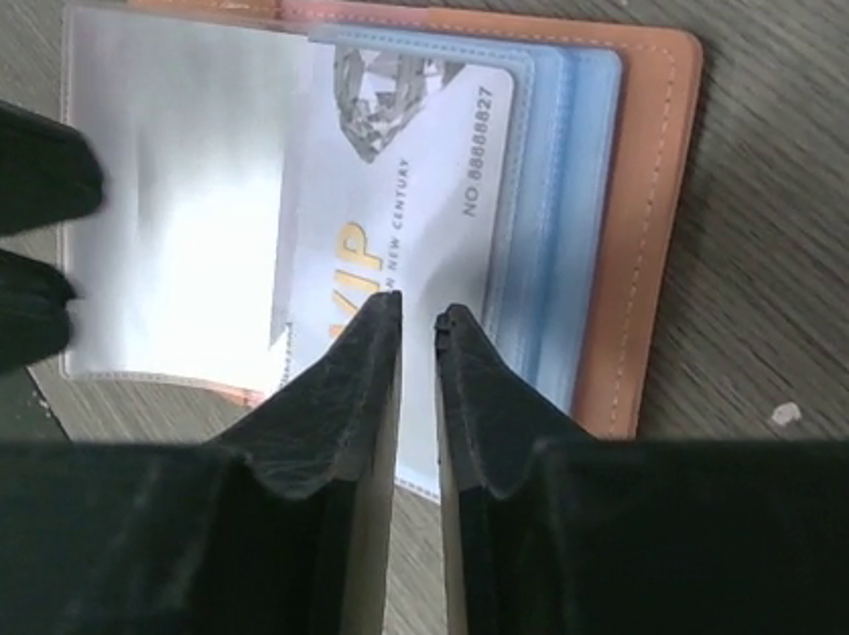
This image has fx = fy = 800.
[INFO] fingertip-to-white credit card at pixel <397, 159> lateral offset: 0.4 cm left.
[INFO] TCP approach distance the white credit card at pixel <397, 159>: 3.1 cm.
